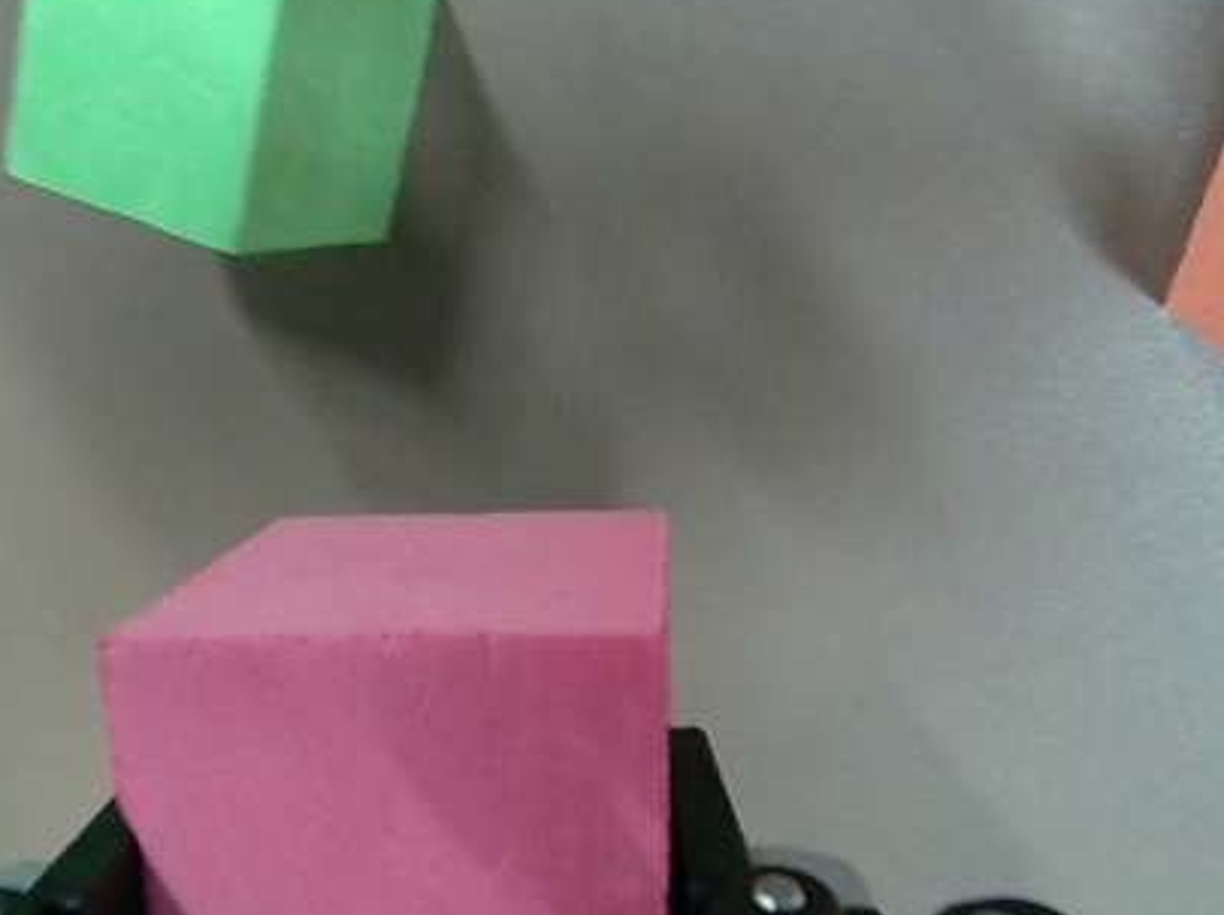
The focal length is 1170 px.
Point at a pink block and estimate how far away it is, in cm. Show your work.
Position in the image: (391, 723)
Endpoints: (119, 791), (666, 791)
Span in the image = 666 - 119 = 547 px
True span ≈ 5.7 cm
Depth = focal length · true span / span in the image = 1170 · 5.7 / 547 = 12.2 cm
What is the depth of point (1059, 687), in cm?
22.8
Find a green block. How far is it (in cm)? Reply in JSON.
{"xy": [216, 89], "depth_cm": 21.6}
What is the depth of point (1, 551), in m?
0.34
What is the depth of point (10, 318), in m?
0.32
